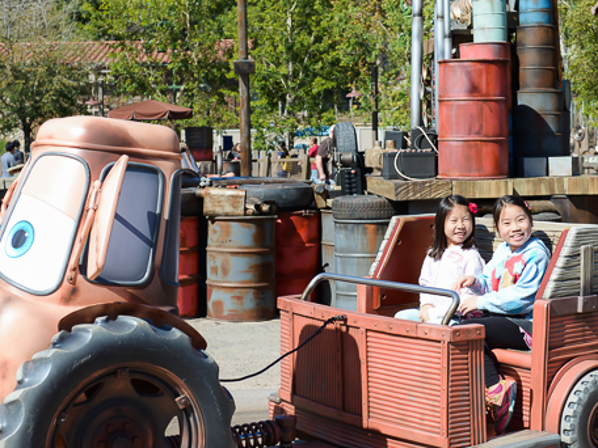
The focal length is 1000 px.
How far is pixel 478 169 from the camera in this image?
10.1m

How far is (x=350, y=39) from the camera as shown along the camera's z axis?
32228 mm

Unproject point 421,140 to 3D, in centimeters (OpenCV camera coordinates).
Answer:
(132, -89, 1078)

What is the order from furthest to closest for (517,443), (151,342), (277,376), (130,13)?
1. (130,13)
2. (277,376)
3. (517,443)
4. (151,342)

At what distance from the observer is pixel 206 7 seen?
32.3m

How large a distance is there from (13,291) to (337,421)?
6.50 ft

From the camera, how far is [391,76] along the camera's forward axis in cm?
3553

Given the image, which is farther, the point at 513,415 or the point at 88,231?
the point at 513,415

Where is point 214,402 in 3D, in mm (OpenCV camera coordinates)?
(-374, 792, 4441)

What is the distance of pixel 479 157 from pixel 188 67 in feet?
75.2

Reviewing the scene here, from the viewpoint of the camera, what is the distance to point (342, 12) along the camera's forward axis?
3208cm

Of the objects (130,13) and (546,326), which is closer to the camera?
(546,326)

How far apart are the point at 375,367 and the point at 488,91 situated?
5.37 m

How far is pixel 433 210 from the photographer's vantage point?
1014cm

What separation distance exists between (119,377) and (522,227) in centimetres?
251

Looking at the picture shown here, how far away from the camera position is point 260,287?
10571mm

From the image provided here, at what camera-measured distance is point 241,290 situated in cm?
1055

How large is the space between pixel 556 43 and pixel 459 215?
5.96m

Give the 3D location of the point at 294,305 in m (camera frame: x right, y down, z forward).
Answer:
(-0.03, 0.47, 5.78)

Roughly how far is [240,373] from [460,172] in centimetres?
324

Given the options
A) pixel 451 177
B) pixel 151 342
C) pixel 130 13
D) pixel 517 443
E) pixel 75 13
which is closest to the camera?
pixel 151 342

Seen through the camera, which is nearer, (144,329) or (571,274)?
(144,329)

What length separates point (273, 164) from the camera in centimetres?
3159
